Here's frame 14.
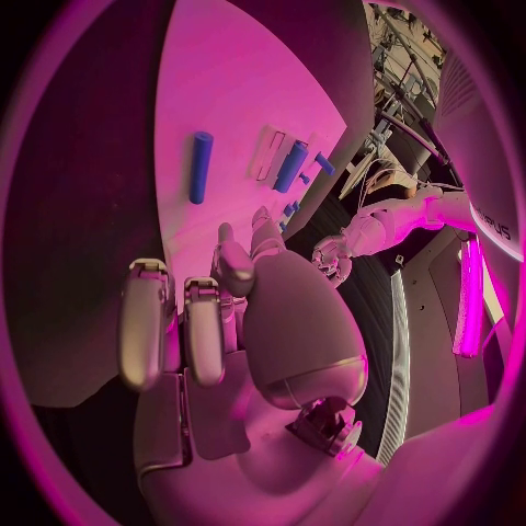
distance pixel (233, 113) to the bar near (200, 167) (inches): 1.8
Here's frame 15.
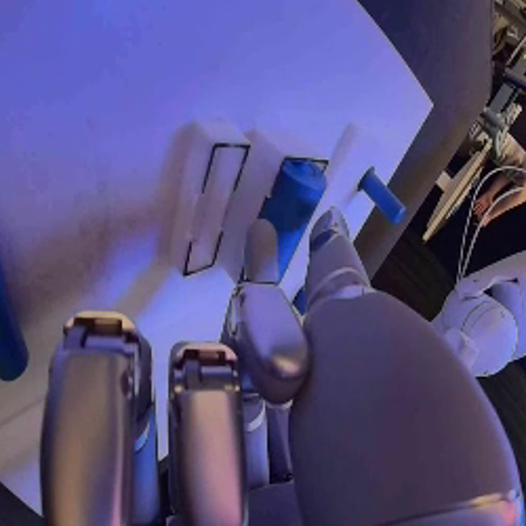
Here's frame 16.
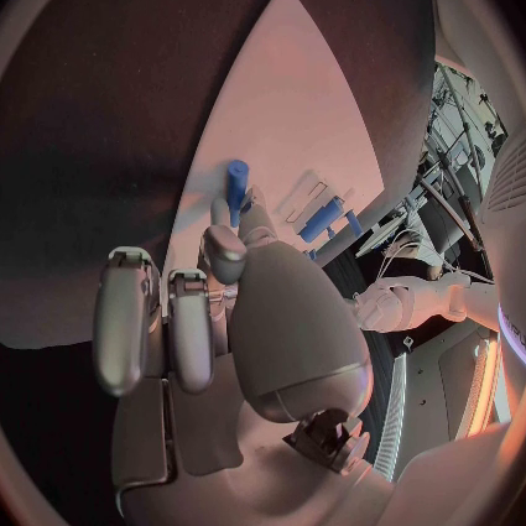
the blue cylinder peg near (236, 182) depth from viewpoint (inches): 4.1
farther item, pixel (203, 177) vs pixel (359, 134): pixel (359, 134)
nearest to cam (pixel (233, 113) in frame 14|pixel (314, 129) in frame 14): pixel (233, 113) in frame 14
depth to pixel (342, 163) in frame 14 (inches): 18.8
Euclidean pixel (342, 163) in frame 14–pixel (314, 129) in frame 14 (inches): 15.8
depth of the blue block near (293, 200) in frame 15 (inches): 5.0
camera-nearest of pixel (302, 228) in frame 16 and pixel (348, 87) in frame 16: pixel (348, 87) in frame 16
